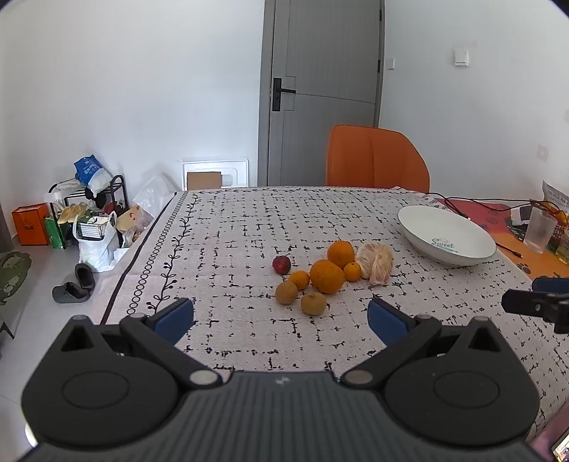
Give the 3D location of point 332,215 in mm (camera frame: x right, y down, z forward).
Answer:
(98, -42, 514)

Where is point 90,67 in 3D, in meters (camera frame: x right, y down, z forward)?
(-1.381, -1.220, 1.217)

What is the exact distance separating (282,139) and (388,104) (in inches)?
31.99

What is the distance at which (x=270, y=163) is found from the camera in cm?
181.8

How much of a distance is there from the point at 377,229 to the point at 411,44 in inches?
60.45

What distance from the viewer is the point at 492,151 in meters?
0.832

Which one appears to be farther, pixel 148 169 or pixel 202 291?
pixel 148 169

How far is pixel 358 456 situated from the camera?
35 millimetres

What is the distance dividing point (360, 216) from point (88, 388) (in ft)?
1.687

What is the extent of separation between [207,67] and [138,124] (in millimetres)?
620

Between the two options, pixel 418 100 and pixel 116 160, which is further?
pixel 116 160

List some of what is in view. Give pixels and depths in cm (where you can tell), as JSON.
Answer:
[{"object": "empty white bowl", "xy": [445, 235], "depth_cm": 46.0}, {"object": "patterned tablecloth", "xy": [249, 227], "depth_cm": 45.2}, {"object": "red plum", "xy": [282, 265], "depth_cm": 34.3}, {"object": "shoe rack", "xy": [126, 192], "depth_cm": 171.8}, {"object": "orange chair", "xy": [377, 160], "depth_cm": 96.1}, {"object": "plastic cup", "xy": [540, 230]}]

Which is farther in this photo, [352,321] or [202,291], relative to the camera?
[202,291]

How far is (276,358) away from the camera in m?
0.229

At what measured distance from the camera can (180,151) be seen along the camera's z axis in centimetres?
168.5

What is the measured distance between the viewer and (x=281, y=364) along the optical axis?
0.224m

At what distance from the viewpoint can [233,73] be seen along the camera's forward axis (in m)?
1.492

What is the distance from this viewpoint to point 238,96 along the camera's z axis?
1575 millimetres
